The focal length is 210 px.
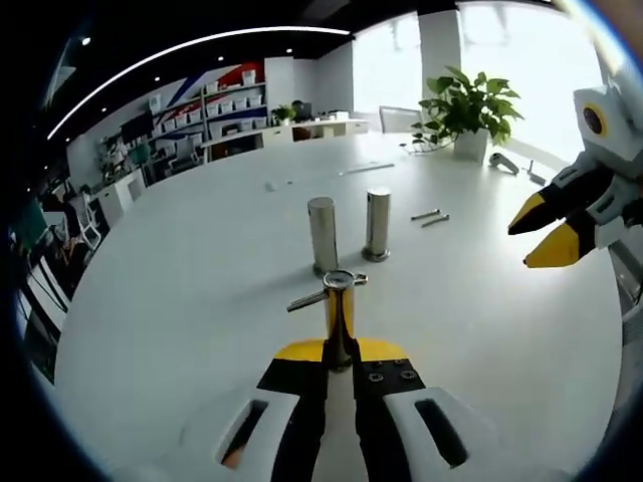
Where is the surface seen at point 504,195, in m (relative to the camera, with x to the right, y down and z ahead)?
(0.363, -0.107, 0.340)

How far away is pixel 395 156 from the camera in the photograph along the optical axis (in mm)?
562

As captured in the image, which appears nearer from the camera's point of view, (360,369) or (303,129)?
(360,369)

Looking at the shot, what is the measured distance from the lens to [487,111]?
1.540 ft

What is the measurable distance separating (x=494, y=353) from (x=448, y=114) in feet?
2.475

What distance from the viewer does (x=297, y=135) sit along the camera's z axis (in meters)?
3.239

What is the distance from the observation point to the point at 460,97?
0.515 m

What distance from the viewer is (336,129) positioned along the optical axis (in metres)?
2.990

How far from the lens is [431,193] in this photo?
0.330 m

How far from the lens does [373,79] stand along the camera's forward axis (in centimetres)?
294.1

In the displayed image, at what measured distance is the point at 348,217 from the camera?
26.5 cm

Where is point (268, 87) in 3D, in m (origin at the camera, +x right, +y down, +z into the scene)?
(-1.530, -3.631, 3.751)

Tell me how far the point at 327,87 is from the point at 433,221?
5.384m

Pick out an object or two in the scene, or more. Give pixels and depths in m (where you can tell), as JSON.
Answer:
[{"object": "potted plant", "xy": [469, 110], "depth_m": 0.504}, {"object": "cotter pin", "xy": [312, 295]}, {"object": "upright metal pin", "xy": [339, 310], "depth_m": 0.086}]

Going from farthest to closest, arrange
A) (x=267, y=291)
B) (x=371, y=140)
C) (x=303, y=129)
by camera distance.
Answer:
(x=303, y=129), (x=371, y=140), (x=267, y=291)

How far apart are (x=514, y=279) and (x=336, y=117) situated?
3868 millimetres

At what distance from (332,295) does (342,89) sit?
4.983 m

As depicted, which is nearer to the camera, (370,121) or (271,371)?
(271,371)
